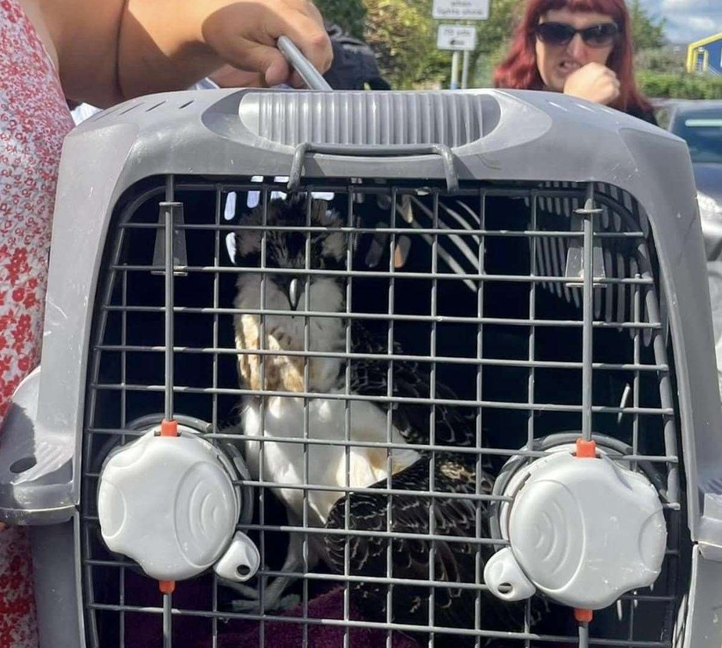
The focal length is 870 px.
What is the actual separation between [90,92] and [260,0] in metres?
0.50

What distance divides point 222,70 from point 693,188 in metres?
1.30

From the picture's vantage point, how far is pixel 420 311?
144 cm

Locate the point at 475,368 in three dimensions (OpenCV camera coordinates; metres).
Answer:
(0.18, 0.07, 1.41)

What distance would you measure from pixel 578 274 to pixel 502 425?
1.37 feet

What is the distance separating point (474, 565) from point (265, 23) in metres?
0.94

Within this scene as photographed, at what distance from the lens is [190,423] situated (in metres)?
1.05

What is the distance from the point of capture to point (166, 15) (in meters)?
1.63

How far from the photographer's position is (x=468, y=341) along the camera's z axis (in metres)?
1.40

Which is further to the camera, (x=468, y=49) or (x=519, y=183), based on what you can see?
(x=468, y=49)

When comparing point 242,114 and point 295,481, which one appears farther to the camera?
point 295,481

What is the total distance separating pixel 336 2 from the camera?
11453 mm

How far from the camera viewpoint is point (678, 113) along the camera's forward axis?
4527mm

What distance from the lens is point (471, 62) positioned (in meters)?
15.3

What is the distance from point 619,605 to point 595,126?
63 cm

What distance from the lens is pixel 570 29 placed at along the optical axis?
7.90ft

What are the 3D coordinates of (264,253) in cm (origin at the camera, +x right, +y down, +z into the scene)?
(-11, -8, 103)

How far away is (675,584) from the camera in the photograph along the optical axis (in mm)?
1034

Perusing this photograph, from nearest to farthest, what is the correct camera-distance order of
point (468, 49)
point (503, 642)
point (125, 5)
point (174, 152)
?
point (174, 152)
point (503, 642)
point (125, 5)
point (468, 49)

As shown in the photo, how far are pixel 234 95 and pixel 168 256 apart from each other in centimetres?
23

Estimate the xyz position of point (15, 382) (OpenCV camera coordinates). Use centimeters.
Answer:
(-43, 7, 109)

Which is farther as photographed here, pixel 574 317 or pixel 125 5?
pixel 125 5

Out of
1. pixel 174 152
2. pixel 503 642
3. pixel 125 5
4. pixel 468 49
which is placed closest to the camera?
pixel 174 152
